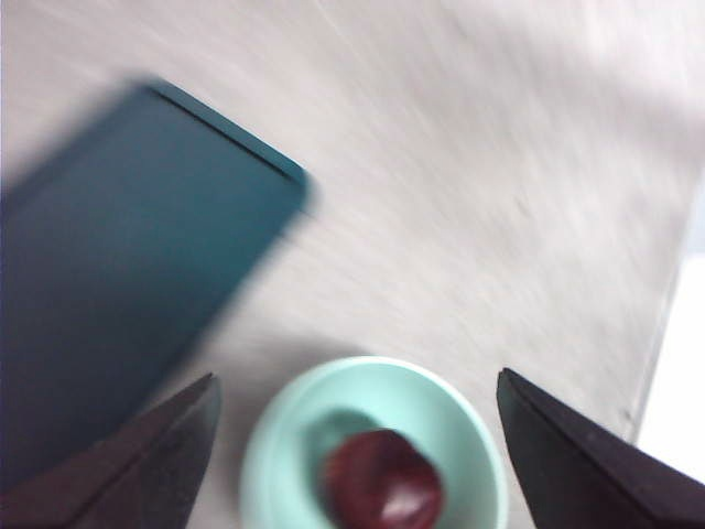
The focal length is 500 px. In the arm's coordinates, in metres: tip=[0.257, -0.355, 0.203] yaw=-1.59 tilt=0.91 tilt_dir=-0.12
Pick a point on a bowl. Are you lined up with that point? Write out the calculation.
Bowl: pixel (288, 442)
Spot straight below the gripper: (327, 478)
Offset right in the image ≈ -0.020 m
Offset up in the image ≈ 0.023 m
Image right, in the arm's axes = (cos(yaw), sin(yaw)) = (cos(-1.59), sin(-1.59)) = (-0.019, -1.000)
Image up, in the arm's axes = (-sin(yaw), cos(yaw)) = (1.000, -0.019)
Move = offset right × image right + offset up × image up = -0.020 × (-0.019, -1.000) + 0.023 × (1.000, -0.019) = (0.023, 0.020) m
Goal = tip + move = (0.257, -0.355) + (0.023, 0.020) = (0.280, -0.335) m
Length of the move = √(0.023² + 0.020²) = 0.030 m
Lined up (within 0.02 m)? 0.030 ≥ 0.02, so no
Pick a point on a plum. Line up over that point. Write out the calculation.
Plum: pixel (384, 481)
Spot straight below the gripper: (327, 478)
Offset right in the image ≈ 0.026 m
Offset up in the image ≈ -0.004 m
Image right, in the arm's axes = (cos(yaw), sin(yaw)) = (cos(-1.59), sin(-1.59)) = (-0.019, -1.000)
Image up, in the arm's axes = (-sin(yaw), cos(yaw)) = (1.000, -0.019)
Move = offset right × image right + offset up × image up = 0.026 × (-0.019, -1.000) + (-0.004) × (1.000, -0.019) = (-0.004, -0.026) m
Goal = tip + move = (0.257, -0.355) + (-0.004, -0.026) = (0.253, -0.381) m
Length of the move = √((-0.004)² + (-0.026)²) = 0.026 m
Lined up before moving (within 0.02 m)? 0.026 ≥ 0.02, so no
